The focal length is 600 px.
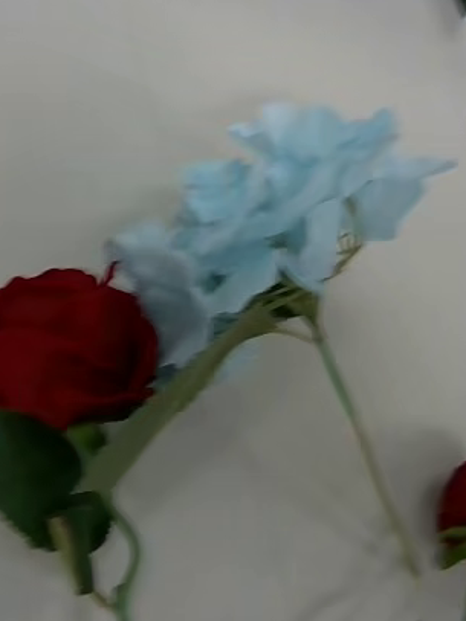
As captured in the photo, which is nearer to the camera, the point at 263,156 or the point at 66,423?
the point at 66,423

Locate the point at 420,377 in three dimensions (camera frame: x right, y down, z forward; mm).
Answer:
(128, 46, 409)

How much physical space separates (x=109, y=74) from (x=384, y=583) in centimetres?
33.7

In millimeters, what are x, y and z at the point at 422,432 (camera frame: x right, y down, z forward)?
(126, 82, 399)

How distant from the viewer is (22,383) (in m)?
0.221

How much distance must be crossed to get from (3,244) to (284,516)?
0.206 m

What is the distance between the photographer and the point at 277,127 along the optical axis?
11.51 inches

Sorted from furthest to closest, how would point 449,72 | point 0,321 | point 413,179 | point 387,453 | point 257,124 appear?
point 449,72
point 387,453
point 257,124
point 413,179
point 0,321

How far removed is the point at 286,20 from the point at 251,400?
26.3 cm

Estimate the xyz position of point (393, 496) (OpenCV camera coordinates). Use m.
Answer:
(0.101, 0.117, 0.374)

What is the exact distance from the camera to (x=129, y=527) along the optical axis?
0.915 ft

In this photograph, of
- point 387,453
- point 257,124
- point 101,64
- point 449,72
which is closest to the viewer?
point 257,124

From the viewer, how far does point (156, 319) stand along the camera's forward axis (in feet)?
0.828

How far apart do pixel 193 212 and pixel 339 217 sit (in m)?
0.075

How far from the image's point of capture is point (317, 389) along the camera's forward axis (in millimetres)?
361

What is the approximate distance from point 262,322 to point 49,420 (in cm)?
9.8

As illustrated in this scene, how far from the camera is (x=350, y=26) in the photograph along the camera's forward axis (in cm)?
44.5

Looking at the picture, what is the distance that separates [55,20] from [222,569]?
30.3cm

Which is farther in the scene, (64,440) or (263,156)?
(263,156)

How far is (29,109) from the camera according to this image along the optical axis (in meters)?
0.303

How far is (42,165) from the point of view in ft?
0.985

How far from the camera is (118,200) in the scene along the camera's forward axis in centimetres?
31.8

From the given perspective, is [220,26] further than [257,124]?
Yes
